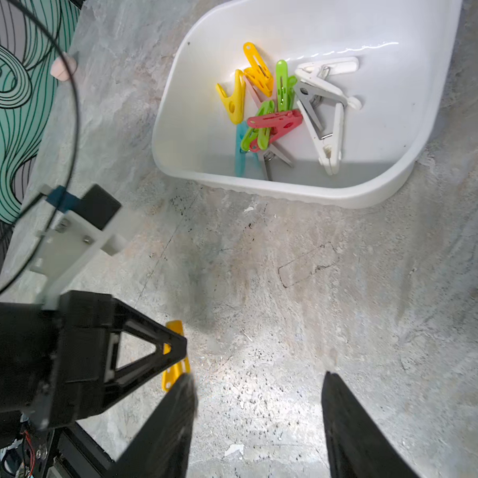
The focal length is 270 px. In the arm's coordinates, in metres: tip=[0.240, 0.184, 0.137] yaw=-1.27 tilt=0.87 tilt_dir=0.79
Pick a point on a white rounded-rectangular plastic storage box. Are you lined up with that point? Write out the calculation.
White rounded-rectangular plastic storage box: at (398, 35)
Going straight down, the gripper lands at: (337, 351)
Gap right in the image ≈ 0.072 m
Gap up in the image ≈ 0.231 m
Image right, in the arm's axes = (cos(yaw), sin(yaw)) = (cos(-1.27), sin(-1.27)) = (0.296, -0.955)
Image up, in the arm's axes = (-sin(yaw), cos(yaw)) = (0.955, 0.296)
Move = gap right × image right + gap up × image up = 0.072 × (0.296, -0.955) + 0.231 × (0.955, 0.296) = (0.242, 0.000) m
Goal = tip + move = (0.240, 0.184) + (0.242, 0.000) = (0.482, 0.184) m
Distance to move = √(0.242² + 0.000²) = 0.242 m
Lined up (within 0.02 m)? 0.242 ≥ 0.02, so no
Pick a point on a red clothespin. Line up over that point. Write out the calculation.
Red clothespin: at (284, 122)
Going straight down, the gripper lands at: (337, 351)
Gap right in the image ≈ -0.029 m
Gap up in the image ≈ 0.189 m
Image right, in the arm's axes = (cos(yaw), sin(yaw)) = (cos(-1.27), sin(-1.27)) = (0.296, -0.955)
Image up, in the arm's axes = (-sin(yaw), cos(yaw)) = (0.955, 0.296)
Move = gap right × image right + gap up × image up = -0.029 × (0.296, -0.955) + 0.189 × (0.955, 0.296) = (0.172, 0.084) m
Goal = tip + move = (0.240, 0.184) + (0.172, 0.084) = (0.412, 0.268) m
Distance to move = √(0.172² + 0.084²) = 0.191 m
Lined up already (within 0.02 m)? 0.191 ≥ 0.02, so no
